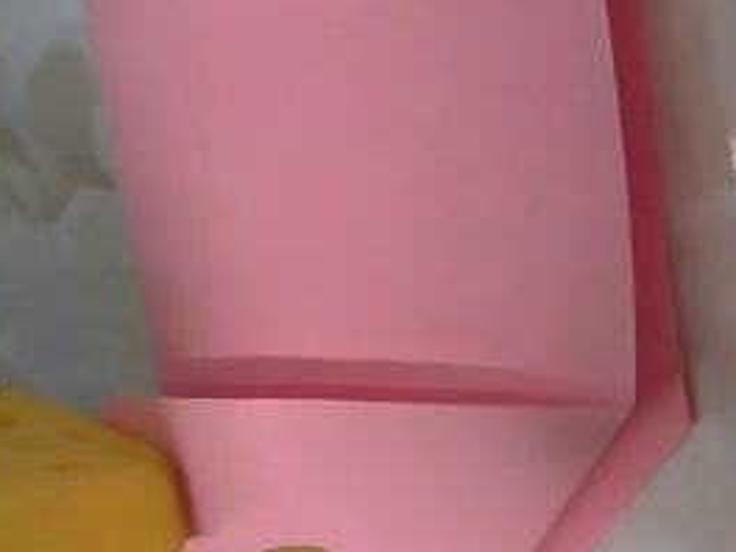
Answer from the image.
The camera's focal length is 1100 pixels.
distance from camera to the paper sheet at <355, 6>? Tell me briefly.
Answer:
Somewhere near 12.9 centimetres.
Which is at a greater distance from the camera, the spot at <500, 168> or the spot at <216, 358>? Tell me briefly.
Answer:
That's the spot at <216, 358>.
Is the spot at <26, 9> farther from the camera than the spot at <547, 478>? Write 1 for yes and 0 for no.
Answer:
1
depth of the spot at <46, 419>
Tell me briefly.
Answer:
Looks like 16.7 centimetres.
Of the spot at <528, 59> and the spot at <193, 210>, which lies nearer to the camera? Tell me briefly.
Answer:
the spot at <528, 59>
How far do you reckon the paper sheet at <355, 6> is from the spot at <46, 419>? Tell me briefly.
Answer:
Somewhere around 7.8 centimetres.
